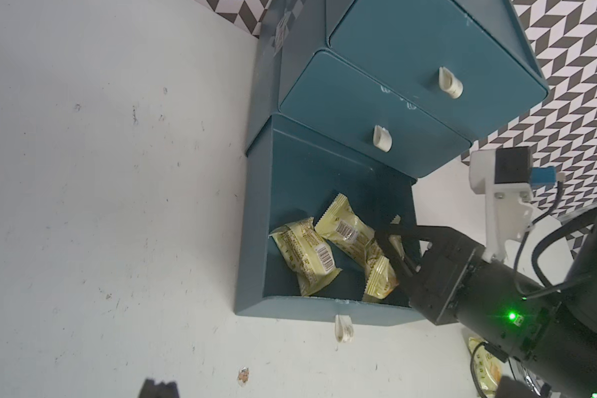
> how far do I still have to push forward to be even with the small crumb at pixel (243,376)
(Unit: centimetres) Reply in plain English.
12.3 cm more.
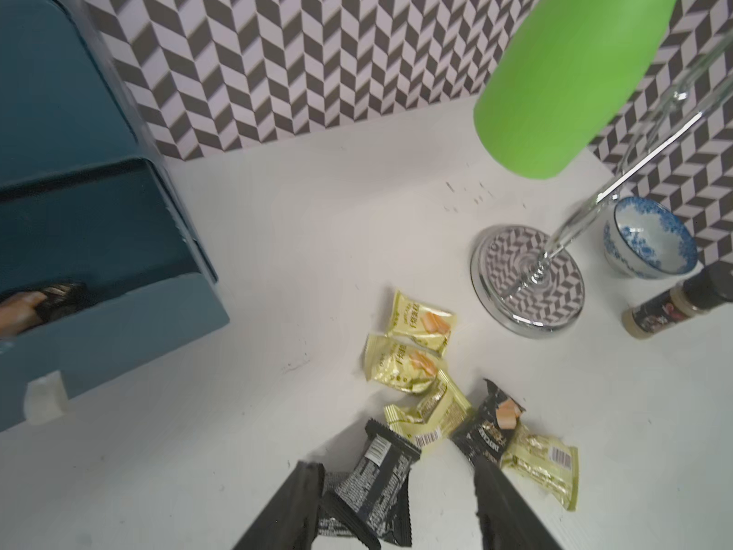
> how far do I still have to push forward to be even with the black packet at pixel (61,295)
(Unit: centimetres) Reply in plain English.
16.9 cm more.
